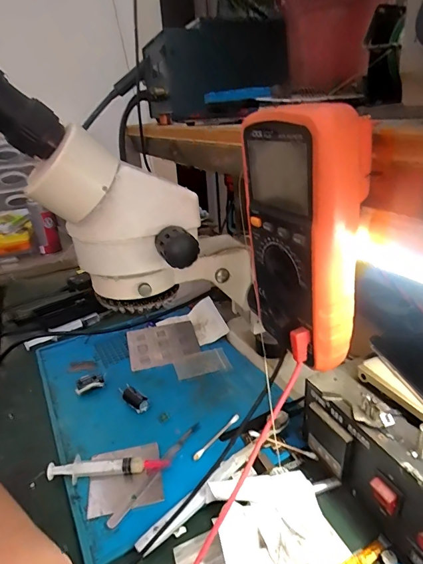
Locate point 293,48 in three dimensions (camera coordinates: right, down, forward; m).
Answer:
(0.113, -0.323, 0.510)

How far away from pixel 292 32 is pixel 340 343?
43.8 centimetres

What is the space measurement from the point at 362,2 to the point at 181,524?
0.624 m

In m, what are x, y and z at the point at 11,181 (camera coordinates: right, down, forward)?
(-0.522, -0.263, 0.964)

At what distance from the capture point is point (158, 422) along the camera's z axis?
1.356 feet

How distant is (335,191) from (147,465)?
0.302 meters

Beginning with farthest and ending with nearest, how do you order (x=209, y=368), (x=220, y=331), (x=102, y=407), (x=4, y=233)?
(x=4, y=233) > (x=220, y=331) > (x=209, y=368) > (x=102, y=407)

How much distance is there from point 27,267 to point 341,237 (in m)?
0.773

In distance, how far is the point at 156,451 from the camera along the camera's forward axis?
383mm

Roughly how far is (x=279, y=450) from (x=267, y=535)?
0.089 m

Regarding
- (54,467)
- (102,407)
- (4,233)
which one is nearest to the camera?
(54,467)

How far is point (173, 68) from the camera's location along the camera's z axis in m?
0.595

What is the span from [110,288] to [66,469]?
0.581 ft

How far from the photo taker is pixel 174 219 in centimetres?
31.6

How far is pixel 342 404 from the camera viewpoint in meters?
0.308

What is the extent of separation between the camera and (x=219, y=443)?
0.384 metres

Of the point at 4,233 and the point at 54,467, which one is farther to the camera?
the point at 4,233

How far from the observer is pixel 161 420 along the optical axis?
41.6 centimetres

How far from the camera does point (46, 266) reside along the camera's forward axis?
835 millimetres

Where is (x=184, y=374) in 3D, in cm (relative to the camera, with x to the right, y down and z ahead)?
(-3.5, 12.0, 48.0)

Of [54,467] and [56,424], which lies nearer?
[54,467]

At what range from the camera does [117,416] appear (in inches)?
16.74

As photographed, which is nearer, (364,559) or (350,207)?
(350,207)
